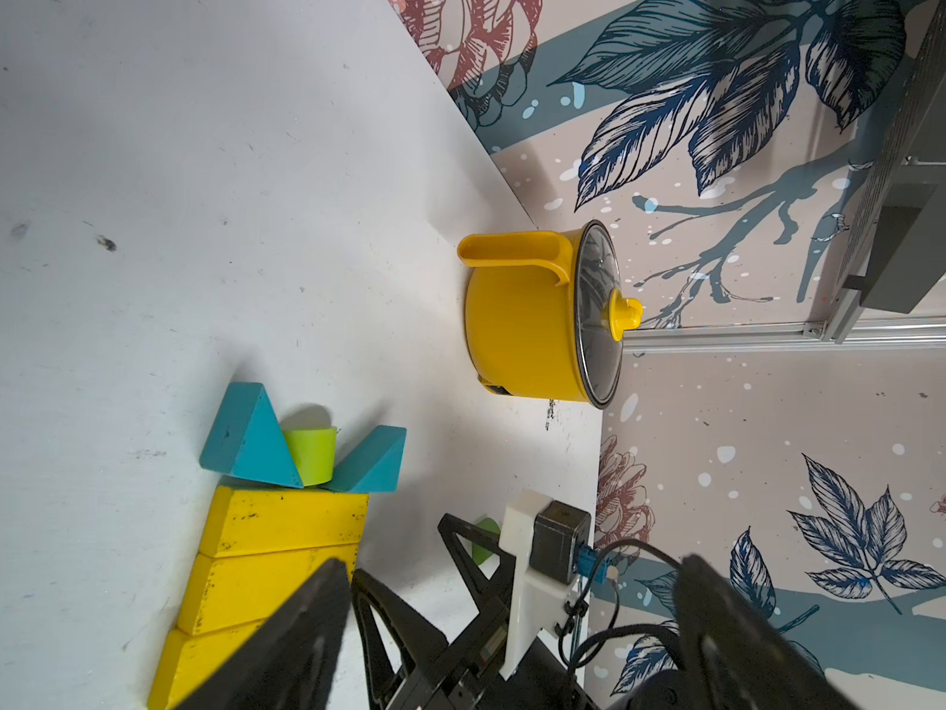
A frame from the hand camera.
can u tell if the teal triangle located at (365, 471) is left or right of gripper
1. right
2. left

2. left

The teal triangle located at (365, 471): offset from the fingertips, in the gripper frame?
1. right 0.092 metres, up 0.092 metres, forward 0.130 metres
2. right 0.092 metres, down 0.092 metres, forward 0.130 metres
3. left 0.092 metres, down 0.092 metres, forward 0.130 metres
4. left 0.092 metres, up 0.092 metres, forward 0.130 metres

3. left 0.092 metres, down 0.092 metres, forward 0.130 metres

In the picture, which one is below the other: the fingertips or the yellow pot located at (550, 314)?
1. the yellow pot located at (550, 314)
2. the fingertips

2. the fingertips

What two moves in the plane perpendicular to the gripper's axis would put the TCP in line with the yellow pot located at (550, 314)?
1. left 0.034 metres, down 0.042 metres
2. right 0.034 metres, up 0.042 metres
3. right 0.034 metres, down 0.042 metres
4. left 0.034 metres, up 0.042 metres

3. right 0.034 metres, down 0.042 metres

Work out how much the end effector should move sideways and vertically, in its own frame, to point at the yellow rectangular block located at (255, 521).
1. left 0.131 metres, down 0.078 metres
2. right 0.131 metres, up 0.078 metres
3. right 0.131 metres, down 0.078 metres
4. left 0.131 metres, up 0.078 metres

1. left 0.131 metres, down 0.078 metres

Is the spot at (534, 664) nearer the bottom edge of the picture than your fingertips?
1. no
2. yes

2. yes

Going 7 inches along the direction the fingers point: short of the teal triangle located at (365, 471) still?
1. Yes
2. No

2. No

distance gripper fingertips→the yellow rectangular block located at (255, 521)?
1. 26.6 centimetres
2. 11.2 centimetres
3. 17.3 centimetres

3. 17.3 centimetres

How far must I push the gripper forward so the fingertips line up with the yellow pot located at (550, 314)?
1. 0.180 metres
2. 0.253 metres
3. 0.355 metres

2. 0.253 metres

